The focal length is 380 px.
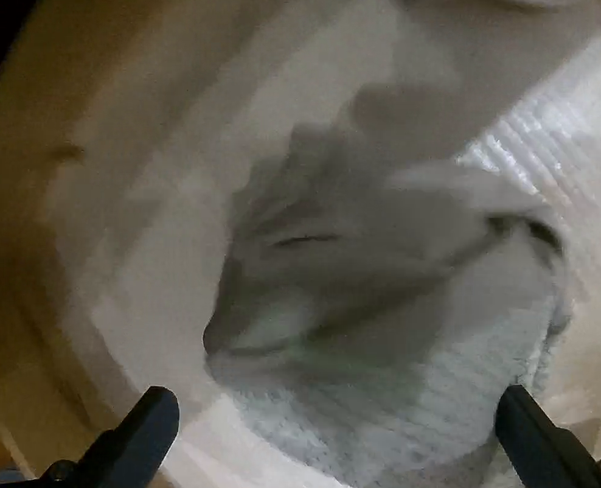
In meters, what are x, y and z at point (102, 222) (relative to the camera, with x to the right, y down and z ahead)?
(-0.126, -0.016, 0.215)

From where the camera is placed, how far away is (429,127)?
0.139m

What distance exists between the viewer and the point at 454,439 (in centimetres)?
9.4

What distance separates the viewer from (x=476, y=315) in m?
0.097

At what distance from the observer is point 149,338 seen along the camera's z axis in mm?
206

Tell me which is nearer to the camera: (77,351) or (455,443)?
(455,443)

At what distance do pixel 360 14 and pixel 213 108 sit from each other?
0.084m

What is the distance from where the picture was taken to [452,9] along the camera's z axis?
13.0 cm

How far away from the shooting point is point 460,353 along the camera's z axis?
0.311 ft

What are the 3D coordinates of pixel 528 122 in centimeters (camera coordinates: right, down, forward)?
(8.8, -5.1, 12.3)

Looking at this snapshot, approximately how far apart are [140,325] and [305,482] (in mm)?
131

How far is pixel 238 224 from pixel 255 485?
0.148m

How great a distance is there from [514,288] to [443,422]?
46 mm

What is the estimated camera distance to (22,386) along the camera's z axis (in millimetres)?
168

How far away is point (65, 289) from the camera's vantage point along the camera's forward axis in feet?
0.752

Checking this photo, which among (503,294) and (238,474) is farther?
(238,474)

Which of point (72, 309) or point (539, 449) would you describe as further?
point (72, 309)
